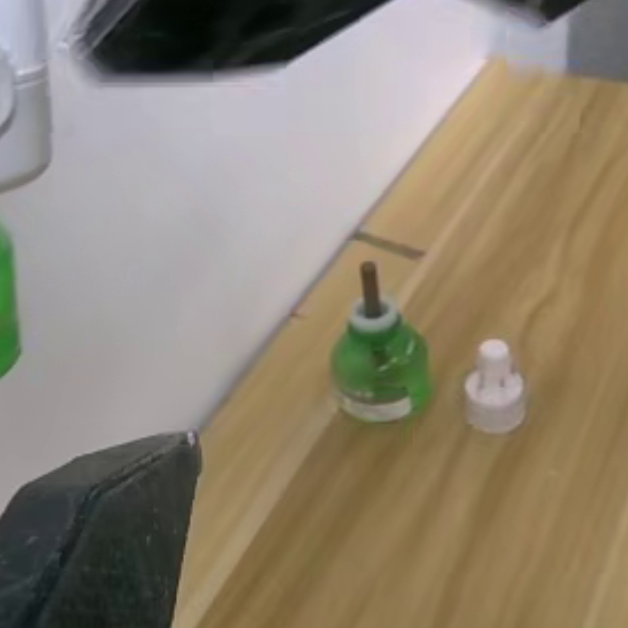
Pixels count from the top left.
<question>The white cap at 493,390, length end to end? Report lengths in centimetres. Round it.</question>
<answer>4 cm</answer>
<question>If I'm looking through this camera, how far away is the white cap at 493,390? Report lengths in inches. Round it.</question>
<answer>16 in</answer>
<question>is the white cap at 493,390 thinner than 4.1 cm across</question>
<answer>yes</answer>
